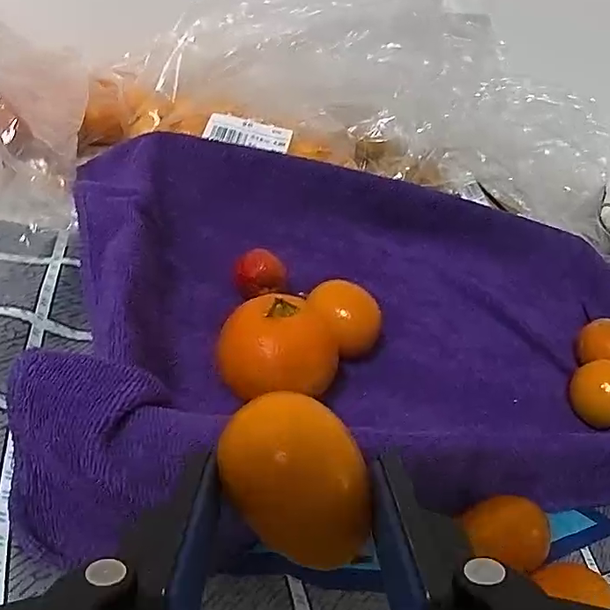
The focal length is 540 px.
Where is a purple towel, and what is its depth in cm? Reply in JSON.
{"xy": [485, 298], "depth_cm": 30.2}
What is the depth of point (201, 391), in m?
0.186
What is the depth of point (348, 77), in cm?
38.6
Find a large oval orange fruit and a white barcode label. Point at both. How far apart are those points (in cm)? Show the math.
Large oval orange fruit: pixel (289, 461), depth ~ 10.6 cm
White barcode label: pixel (245, 127), depth ~ 34.2 cm
Gap in the image plane ~ 16.4 cm
Depth gap = 34.2 - 10.6 = 23.6 cm
Distance = sqrt(gap in the image plane**2 + depth gap**2) = sqrt(16.4**2 + 23.6**2) = 28.7 cm
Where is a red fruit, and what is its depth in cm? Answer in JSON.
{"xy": [259, 274], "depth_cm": 23.1}
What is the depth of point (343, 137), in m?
0.384
